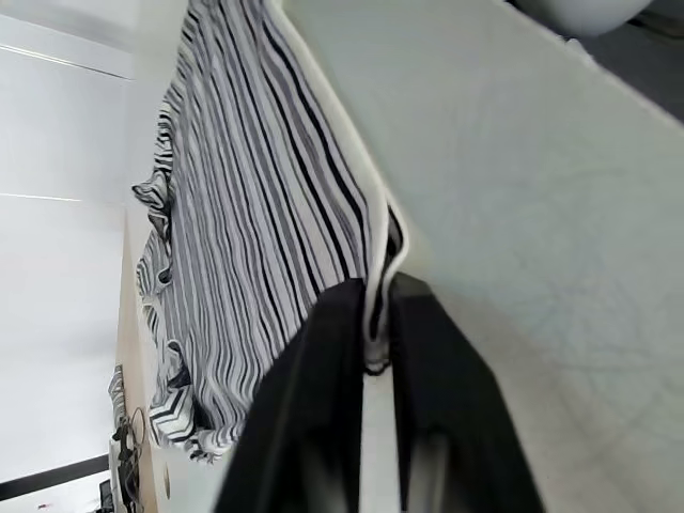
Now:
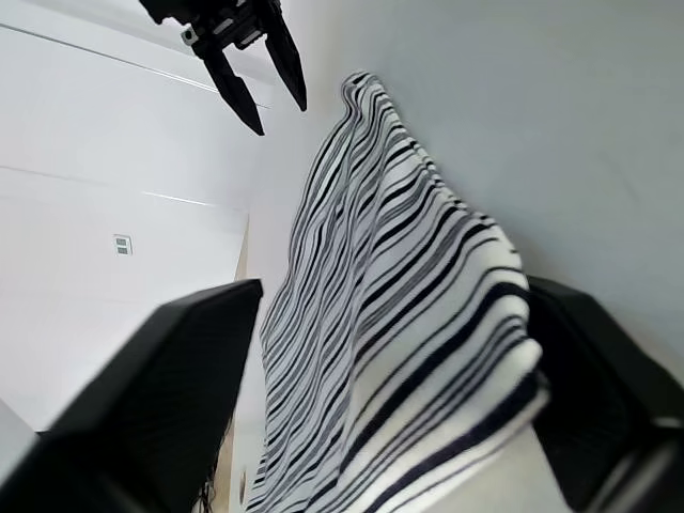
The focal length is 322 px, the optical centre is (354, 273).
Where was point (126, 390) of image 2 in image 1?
on the gripper
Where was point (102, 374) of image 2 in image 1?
on the gripper
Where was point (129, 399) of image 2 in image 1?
on the gripper
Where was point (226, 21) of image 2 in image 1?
out of view
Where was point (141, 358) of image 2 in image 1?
on the gripper
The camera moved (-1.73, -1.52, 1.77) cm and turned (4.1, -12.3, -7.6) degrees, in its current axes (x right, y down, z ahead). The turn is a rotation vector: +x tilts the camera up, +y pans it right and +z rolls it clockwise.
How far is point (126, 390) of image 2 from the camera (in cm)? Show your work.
Match in image 1: it moves with the camera, so can't triangulate
Depth by eye ≈ 5.0 cm
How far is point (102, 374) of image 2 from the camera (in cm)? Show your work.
Match in image 1: it moves with the camera, so can't triangulate
Depth by eye ≈ 5.3 cm
